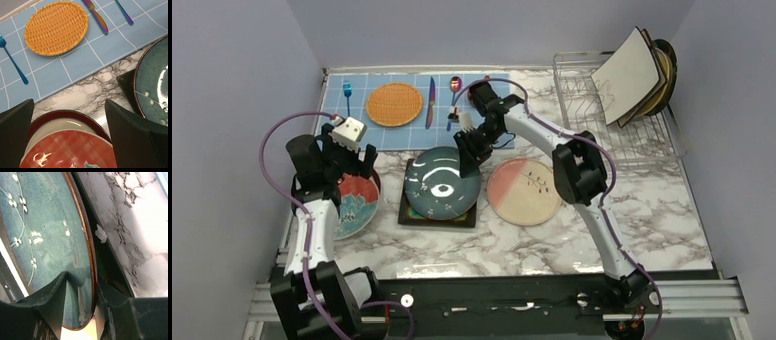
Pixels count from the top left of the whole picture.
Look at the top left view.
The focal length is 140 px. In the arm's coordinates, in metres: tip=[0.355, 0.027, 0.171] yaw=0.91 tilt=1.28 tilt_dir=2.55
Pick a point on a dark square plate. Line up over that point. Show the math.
Dark square plate: at (126, 80)
Spot straight below the gripper: (87, 120)
Offset right in the picture ≈ 0.084 m
Offset up in the picture ≈ 0.075 m
Picture right, in the arm's axes = (cos(yaw), sin(yaw)) = (cos(0.91), sin(0.91)) = (0.614, 0.790)
Picture up, in the arm's axes = (-sin(yaw), cos(yaw)) = (-0.790, 0.614)
Move = offset right × picture right + offset up × picture up = 0.084 × (0.614, 0.790) + 0.075 × (-0.790, 0.614) = (-0.008, 0.112) m
Goal = tip + move = (0.355, 0.027) + (-0.008, 0.112) = (0.347, 0.139) m
Distance to move = √((-0.008)² + 0.112²) = 0.112 m
Lined up before the move (within 0.02 m)? 0.112 ≥ 0.02, so no
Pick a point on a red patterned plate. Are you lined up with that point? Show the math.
Red patterned plate: at (67, 147)
Spot straight below the gripper: (87, 120)
Offset right in the picture ≈ -0.037 m
Offset up in the picture ≈ -0.048 m
Picture right, in the arm's axes = (cos(yaw), sin(yaw)) = (cos(0.91), sin(0.91)) = (0.614, 0.790)
Picture up, in the arm's axes = (-sin(yaw), cos(yaw)) = (-0.790, 0.614)
Move = offset right × picture right + offset up × picture up = -0.037 × (0.614, 0.790) + (-0.048) × (-0.790, 0.614) = (0.015, -0.059) m
Goal = tip + move = (0.355, 0.027) + (0.015, -0.059) = (0.370, -0.032) m
Distance to move = √(0.015² + (-0.059)²) = 0.061 m
Lined up (within 0.02 m)? 0.061 ≥ 0.02, so no
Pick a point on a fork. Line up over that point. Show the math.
Fork: at (9, 56)
Spot straight below the gripper: (87, 120)
Offset right in the picture ≈ -0.214 m
Offset up in the picture ≈ 0.184 m
Picture right, in the arm's axes = (cos(yaw), sin(yaw)) = (cos(0.91), sin(0.91)) = (0.614, 0.790)
Picture up, in the arm's axes = (-sin(yaw), cos(yaw)) = (-0.790, 0.614)
Move = offset right × picture right + offset up × picture up = -0.214 × (0.614, 0.790) + 0.184 × (-0.790, 0.614) = (-0.277, -0.056) m
Goal = tip + move = (0.355, 0.027) + (-0.277, -0.056) = (0.078, -0.029) m
Distance to move = √((-0.277)² + (-0.056)²) = 0.283 m
Lined up before the move (within 0.02 m)? 0.283 ≥ 0.02, so no
